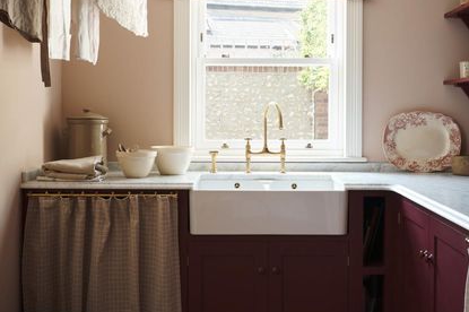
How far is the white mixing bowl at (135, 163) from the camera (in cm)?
326.4
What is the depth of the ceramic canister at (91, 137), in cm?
347.3
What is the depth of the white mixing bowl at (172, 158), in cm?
339.8
